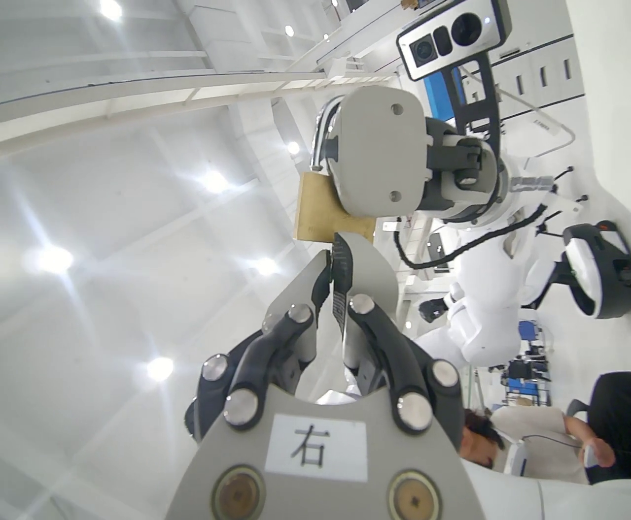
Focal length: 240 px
Between point x=240, y=95 and point x=87, y=290, what's closest to the camera?
Answer:
point x=87, y=290
Can you measure point x=350, y=109 to point x=371, y=257 in metres? Leave out the unit.
Answer:
0.06
Depth-wise, which is further back, point x=170, y=211 or point x=350, y=109?
Answer:
point x=170, y=211
How far away does point x=371, y=257 sit from the point where this was shot in metres? Leave out the unit.
Answer:
0.11
Given 4 metres, is point x=212, y=243 nearer the camera than that?
Answer:
Yes.
Quick one: depth of point x=125, y=350 in metres? Leave out the unit.
Answer:
2.26
